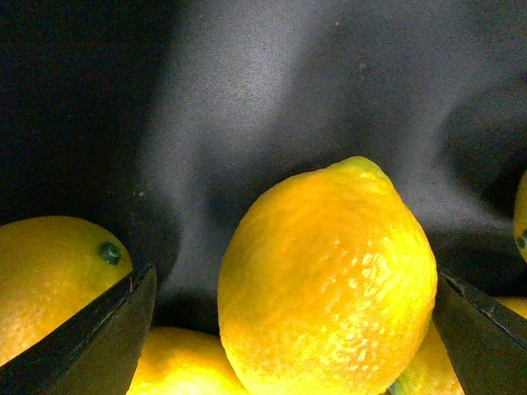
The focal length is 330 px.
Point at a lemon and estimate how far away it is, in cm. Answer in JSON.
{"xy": [328, 283], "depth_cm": 8.0}
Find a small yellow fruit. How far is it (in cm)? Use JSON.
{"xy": [182, 361], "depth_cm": 12.6}
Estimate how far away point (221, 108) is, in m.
0.12
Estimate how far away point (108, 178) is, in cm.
13.1
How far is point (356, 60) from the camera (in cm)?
10.6
